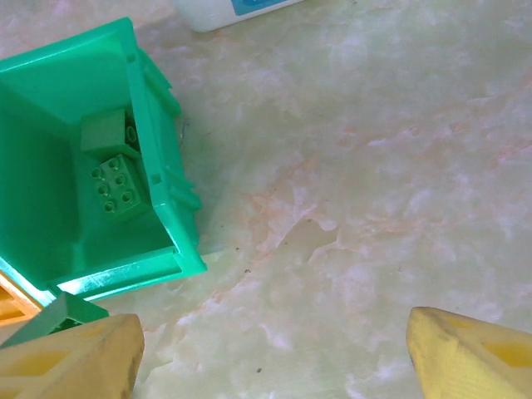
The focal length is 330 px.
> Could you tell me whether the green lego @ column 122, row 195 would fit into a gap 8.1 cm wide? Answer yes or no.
Yes
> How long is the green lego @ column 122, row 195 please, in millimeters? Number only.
49
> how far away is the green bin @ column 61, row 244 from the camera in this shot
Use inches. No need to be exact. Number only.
10
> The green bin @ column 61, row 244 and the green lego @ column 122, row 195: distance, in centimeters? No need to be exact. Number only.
6
